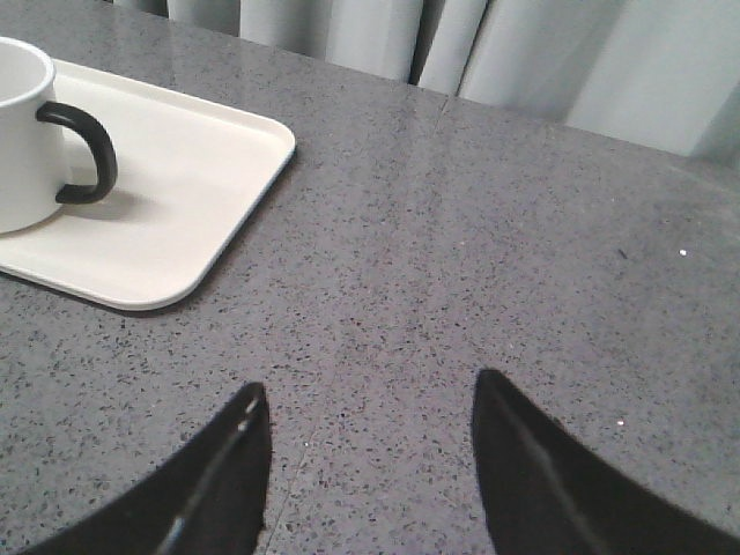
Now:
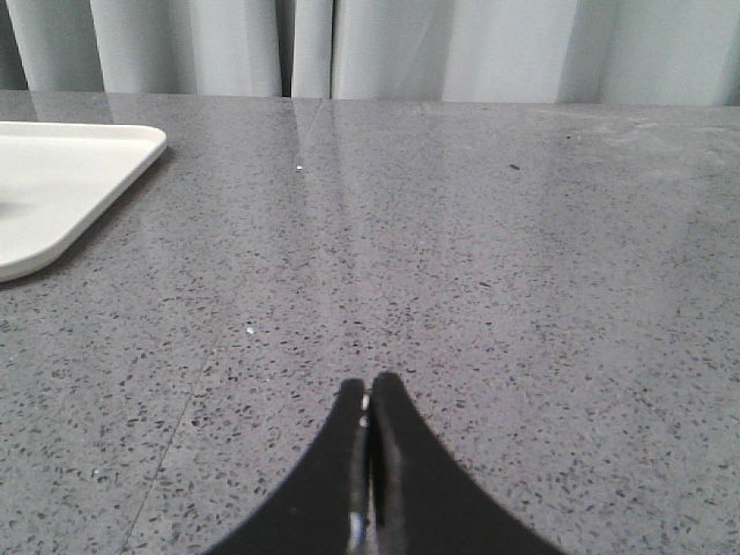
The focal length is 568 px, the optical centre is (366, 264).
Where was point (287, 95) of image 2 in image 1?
[414, 82]
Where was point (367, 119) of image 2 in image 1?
[488, 141]
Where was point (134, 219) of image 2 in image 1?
[257, 247]
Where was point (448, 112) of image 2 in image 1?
[572, 147]
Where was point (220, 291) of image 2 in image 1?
[322, 368]
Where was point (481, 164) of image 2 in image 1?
[590, 241]
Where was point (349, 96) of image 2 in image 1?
[476, 98]
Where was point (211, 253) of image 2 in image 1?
[319, 313]
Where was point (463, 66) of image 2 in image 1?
[603, 90]
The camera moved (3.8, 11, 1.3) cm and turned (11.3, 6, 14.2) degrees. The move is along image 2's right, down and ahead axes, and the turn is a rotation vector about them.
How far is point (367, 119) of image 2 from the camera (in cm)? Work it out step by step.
In image 1: (488, 141)
Lens distortion: small
Corrected for the turn = (488, 141) rotated by (-11.3, -6, -14.2) degrees = (406, 237)
Disparity in y = 237 - 119 = 118 px
Pixels from centre = 237 - 264 = -27 px
Depth = (focal length * move down - pixels from centre * move ahead) / disparity = (568 * 11 - (-27) * 1.3) / 118 = (6248 - (-35.1)) / 118 = 6283.1 / 118 = 53.2 cm
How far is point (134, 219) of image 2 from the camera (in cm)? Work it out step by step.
In image 1: (257, 247)
Lens distortion: small
Corrected for the turn = (257, 247) rotated by (-11.3, -6, -14.2) degrees = (205, 396)
Disparity in y = 396 - 219 = 177 px
Pixels from centre = 396 - 264 = 132 px
Depth = (focal length * move down - pixels from centre * move ahead) / disparity = (568 * 11 - 132 * 1.3) / 177 = (6248 - 171.6) / 177 = 6076.4 / 177 = 34.3 cm
